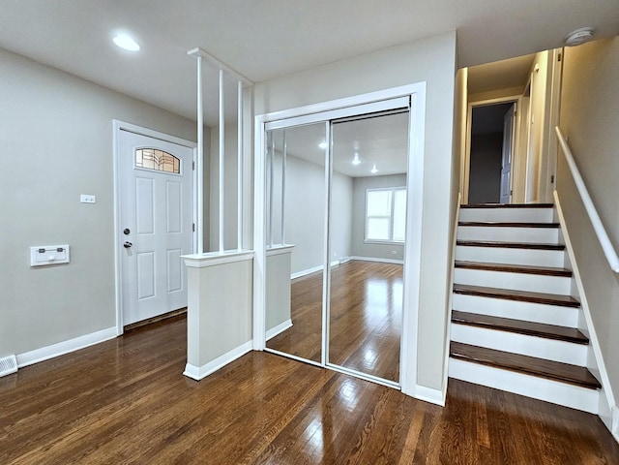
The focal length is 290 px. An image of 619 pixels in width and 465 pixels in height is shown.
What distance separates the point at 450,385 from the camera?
215 cm

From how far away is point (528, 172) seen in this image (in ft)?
13.3

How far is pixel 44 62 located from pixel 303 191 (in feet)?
7.88

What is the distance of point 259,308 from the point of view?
2689 millimetres

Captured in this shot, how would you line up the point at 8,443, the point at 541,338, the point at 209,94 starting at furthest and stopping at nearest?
the point at 209,94
the point at 541,338
the point at 8,443

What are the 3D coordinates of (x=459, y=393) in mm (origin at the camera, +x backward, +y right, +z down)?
(-2037, 1075, 1151)

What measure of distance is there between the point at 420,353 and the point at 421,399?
312 millimetres

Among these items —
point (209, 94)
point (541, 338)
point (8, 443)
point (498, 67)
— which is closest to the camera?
point (8, 443)

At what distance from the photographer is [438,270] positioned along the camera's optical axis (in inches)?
75.6

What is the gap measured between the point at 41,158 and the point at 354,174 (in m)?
2.96

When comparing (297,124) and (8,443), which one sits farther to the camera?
(297,124)

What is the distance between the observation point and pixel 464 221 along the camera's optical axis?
340cm

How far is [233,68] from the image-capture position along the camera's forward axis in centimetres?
239

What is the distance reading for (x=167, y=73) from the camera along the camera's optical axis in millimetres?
2514

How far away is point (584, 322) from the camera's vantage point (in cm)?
207

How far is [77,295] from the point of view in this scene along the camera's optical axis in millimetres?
2643

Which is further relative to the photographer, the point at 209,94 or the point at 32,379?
the point at 209,94

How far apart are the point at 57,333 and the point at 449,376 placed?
333cm

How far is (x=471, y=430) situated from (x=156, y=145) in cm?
383

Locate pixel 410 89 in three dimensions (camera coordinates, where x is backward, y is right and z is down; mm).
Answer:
(-1964, 696, -983)

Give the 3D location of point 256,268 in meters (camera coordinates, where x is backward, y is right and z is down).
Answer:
(-2.69, -0.50, 0.34)

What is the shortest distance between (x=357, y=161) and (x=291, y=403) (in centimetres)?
239
